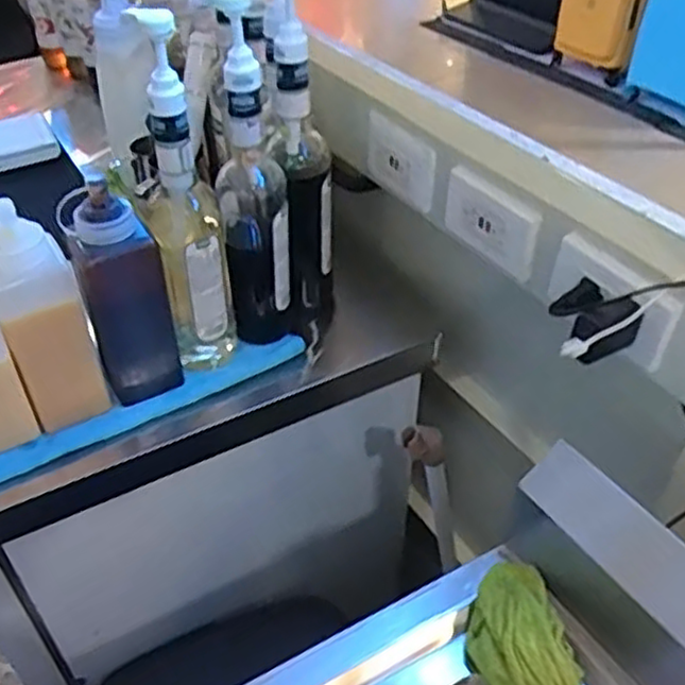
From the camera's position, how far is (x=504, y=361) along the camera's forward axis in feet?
3.18

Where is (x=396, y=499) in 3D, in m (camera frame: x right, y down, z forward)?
(0.078, 0.230, 1.090)

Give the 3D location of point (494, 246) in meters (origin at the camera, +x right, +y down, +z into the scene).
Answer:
(0.149, -0.094, 0.776)

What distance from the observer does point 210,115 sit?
1.01m

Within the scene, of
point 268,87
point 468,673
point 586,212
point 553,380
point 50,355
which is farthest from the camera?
point 586,212

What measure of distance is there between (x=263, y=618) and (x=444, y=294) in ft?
1.77

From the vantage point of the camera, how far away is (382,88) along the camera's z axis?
1050 millimetres

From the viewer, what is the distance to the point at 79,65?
1.54 m

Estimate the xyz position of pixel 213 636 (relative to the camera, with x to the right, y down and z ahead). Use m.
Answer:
(-0.186, 0.428, 1.049)

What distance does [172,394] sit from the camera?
81.9 cm

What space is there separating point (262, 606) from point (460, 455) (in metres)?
0.39

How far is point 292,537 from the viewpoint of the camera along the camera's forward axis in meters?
1.01

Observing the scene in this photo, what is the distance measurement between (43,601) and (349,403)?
1.419 feet

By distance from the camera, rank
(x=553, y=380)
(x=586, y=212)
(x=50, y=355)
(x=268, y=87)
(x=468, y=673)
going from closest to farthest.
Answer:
(x=468, y=673) < (x=50, y=355) < (x=268, y=87) < (x=553, y=380) < (x=586, y=212)

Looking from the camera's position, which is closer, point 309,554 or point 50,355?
point 50,355

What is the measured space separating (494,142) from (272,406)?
1.631 ft

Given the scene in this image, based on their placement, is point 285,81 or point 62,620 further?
point 62,620

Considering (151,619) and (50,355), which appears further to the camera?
(151,619)

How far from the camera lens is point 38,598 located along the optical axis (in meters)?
0.82

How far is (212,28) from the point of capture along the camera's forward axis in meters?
0.96

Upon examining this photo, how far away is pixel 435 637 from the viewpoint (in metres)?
0.61

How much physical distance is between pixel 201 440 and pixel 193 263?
0.19 meters

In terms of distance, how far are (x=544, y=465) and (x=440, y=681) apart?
189 millimetres
